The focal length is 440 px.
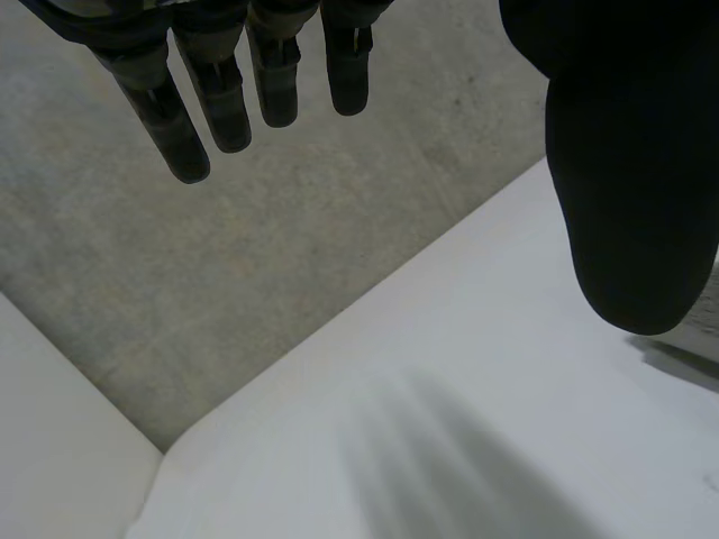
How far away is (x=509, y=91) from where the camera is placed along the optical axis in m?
0.679

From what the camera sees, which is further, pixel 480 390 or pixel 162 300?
pixel 162 300

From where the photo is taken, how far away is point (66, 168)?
1.863ft

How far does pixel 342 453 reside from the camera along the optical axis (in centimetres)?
35.3

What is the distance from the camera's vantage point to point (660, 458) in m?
0.198

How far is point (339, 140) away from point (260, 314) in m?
0.280

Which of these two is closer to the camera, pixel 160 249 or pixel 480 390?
pixel 480 390

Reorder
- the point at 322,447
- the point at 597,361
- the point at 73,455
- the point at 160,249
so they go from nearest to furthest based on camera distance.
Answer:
1. the point at 597,361
2. the point at 322,447
3. the point at 73,455
4. the point at 160,249

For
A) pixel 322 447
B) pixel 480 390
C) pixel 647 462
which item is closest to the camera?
pixel 647 462

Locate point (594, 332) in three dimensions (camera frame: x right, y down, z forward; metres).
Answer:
(0.155, 0.039, 0.290)

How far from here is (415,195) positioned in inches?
26.52

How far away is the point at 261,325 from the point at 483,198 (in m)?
0.397

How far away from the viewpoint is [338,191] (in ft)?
2.126

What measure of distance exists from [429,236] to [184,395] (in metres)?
0.440

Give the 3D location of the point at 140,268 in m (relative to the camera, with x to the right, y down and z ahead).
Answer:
(-0.304, -0.006, 0.607)

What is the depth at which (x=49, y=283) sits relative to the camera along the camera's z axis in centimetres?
58.6

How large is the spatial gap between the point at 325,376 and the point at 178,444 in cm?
28.6

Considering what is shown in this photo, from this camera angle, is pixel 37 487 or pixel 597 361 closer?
pixel 597 361

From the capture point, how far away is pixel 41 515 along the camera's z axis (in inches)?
16.00

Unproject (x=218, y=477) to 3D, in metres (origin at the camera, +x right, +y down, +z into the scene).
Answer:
(-0.148, 0.213, 0.456)

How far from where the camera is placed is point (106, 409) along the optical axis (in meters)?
0.596

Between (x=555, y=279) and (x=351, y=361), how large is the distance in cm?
23.3

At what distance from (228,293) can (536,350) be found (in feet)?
1.492
